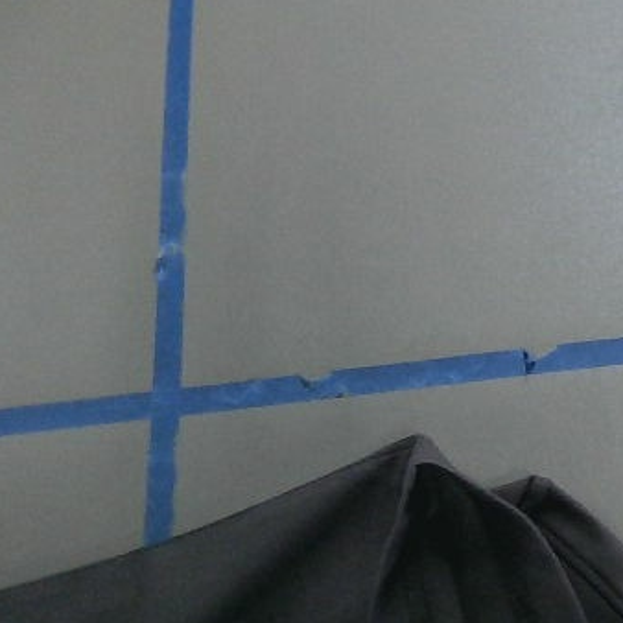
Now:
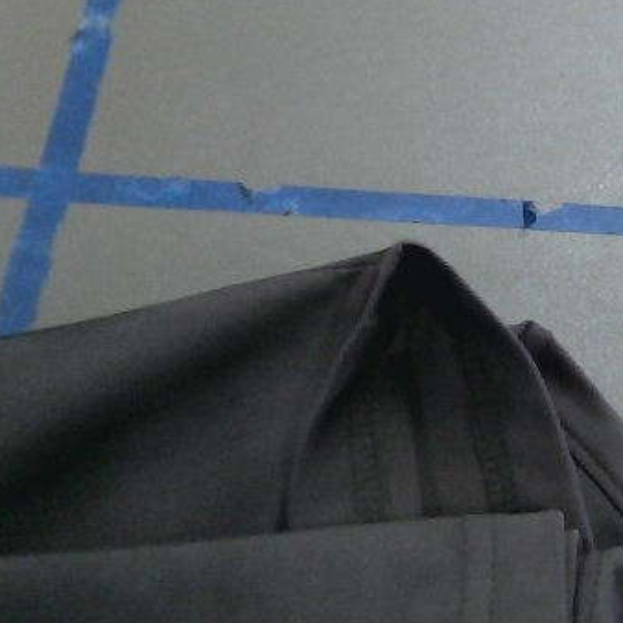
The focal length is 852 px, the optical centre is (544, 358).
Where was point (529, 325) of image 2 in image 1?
[532, 479]
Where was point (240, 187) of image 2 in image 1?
[300, 379]
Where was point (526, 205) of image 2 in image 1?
[526, 354]
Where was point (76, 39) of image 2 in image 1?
[158, 268]
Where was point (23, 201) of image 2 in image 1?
[147, 422]
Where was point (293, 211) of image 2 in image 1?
[344, 392]
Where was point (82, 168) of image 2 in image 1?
[183, 384]
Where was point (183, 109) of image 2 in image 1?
[248, 316]
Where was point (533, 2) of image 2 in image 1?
[516, 148]
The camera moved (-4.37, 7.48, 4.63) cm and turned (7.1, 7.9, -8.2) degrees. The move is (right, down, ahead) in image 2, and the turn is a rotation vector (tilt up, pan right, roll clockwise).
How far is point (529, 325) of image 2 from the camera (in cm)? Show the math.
Same point in image 1: (532, 479)
Lens distortion: small
Corrected for the turn = (532, 479) rotated by (-7.1, -7.9, 8.2) degrees = (386, 580)
Shift in y = 580 − 325 = 255 px
Pixels from centre = 580 − 358 = 222 px
Depth = (focal length × move down − pixels from centre × move ahead) ÷ shift = (852 × 7.48 − 222 × 4.63) ÷ 255 = (6372.96 − 1027.86) ÷ 255 = 5345.1 ÷ 255 = 21.0 cm
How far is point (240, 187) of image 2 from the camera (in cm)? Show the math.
Same point in image 1: (300, 379)
Lens distortion: small
Corrected for the turn = (300, 379) rotated by (-7.1, -7.9, 8.2) degrees = (156, 443)
Shift in y = 443 − 187 = 256 px
Pixels from centre = 443 − 358 = 85 px
Depth = (focal length × move down − pixels from centre × move ahead) ÷ shift = (852 × 7.48 − 85 × 4.63) ÷ 256 = (6372.96 − 393.55) ÷ 256 = 5979.41 ÷ 256 = 23.4 cm
